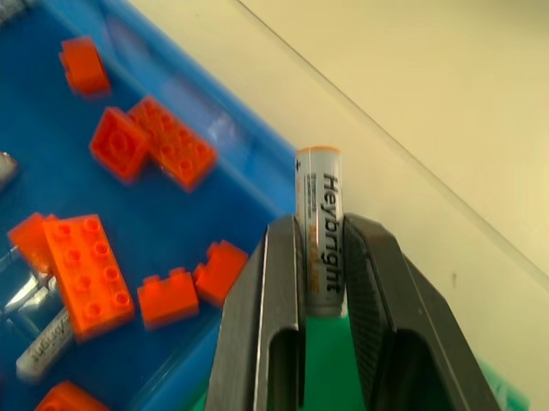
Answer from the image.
Q: Measuring horizontal pixel position from the image's left edge, is the battery seen at (319, 207) nearer to that edge than the orange brick seen at (98, 301)?
A: No.
Q: From the camera, which is not to the left of the other, the battery seen at (319, 207) or the orange brick seen at (98, 301)?
A: The battery.
